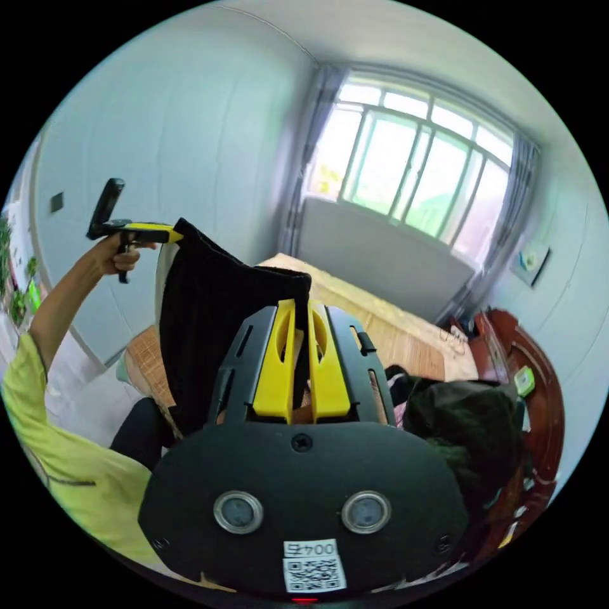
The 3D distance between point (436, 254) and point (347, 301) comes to 139 cm.
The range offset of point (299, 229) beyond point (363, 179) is 63 cm.
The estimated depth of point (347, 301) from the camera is 154 cm.
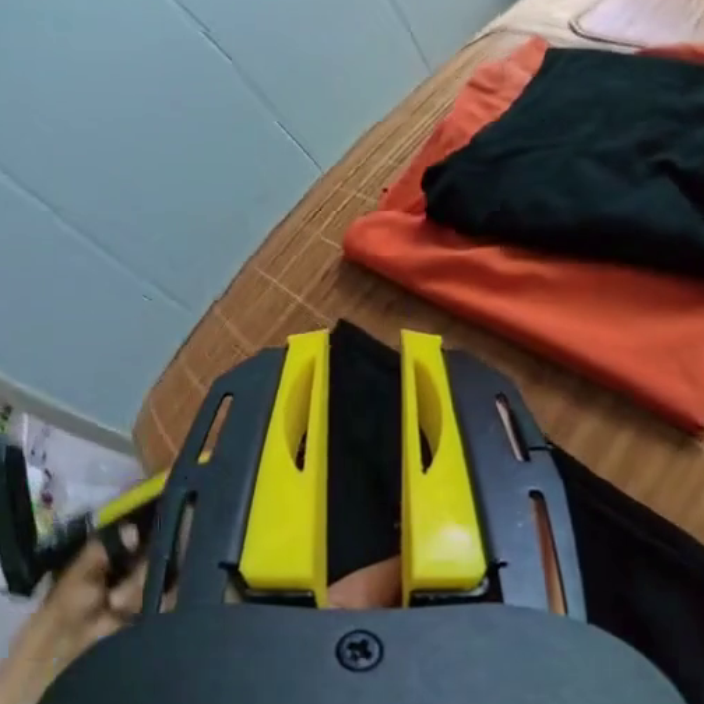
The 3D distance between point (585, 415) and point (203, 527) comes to 17 cm.
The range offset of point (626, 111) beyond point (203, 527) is 12 cm.
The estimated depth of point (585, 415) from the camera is 16 cm.
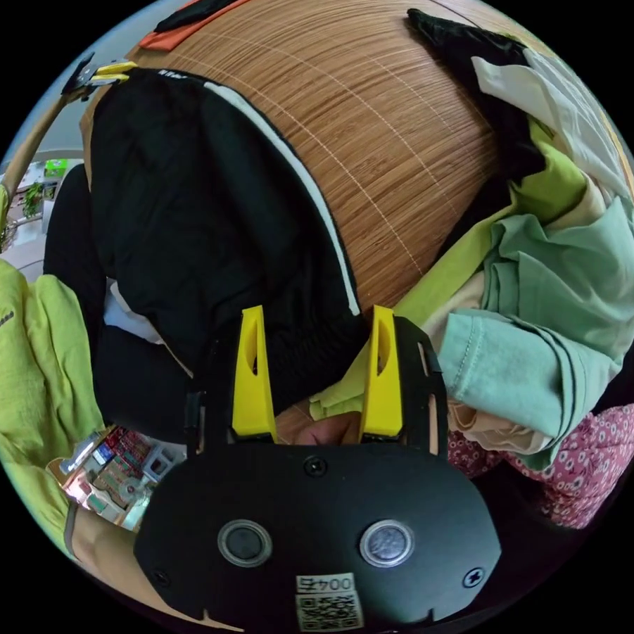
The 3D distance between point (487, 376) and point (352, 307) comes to 10 cm.
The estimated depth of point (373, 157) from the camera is 14 cm.
